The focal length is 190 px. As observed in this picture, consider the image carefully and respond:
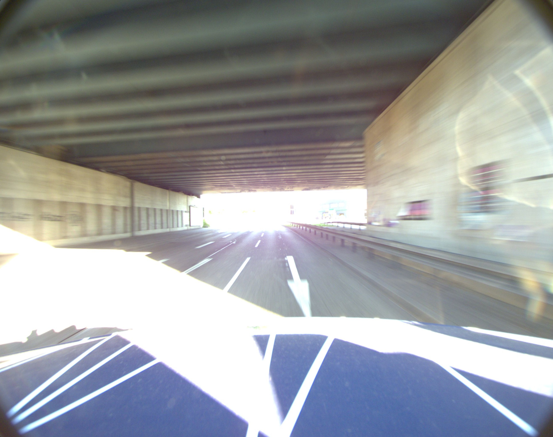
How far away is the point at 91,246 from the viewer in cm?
1132

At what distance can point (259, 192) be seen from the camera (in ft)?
88.0

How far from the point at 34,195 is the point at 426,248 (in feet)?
51.6

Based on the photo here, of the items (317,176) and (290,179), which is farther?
(290,179)

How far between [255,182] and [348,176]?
8.74 m

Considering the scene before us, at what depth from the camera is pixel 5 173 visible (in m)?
8.21

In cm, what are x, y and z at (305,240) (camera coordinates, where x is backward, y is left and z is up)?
(-1364, -195, -140)

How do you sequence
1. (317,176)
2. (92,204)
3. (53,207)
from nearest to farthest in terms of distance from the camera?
(53,207) < (92,204) < (317,176)

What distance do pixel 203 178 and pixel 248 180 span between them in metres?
3.95

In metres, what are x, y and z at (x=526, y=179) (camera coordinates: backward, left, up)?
(-2.64, -3.39, 0.56)

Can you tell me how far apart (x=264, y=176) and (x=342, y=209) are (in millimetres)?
54973

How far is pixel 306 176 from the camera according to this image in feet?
55.0

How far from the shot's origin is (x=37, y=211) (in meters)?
9.25

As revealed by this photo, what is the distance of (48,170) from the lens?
9.78 m

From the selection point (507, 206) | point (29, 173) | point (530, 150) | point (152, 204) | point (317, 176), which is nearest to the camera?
point (530, 150)

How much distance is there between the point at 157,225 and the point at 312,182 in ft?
51.0

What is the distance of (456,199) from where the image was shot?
372cm

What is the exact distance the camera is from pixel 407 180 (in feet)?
16.5

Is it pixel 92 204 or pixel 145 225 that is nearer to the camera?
pixel 92 204

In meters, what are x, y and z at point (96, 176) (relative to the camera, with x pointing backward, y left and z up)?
(-12.36, 11.50, 2.77)

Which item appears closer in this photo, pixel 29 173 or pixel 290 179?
pixel 29 173

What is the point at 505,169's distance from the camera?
9.44 feet

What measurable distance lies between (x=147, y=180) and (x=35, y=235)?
9.74m
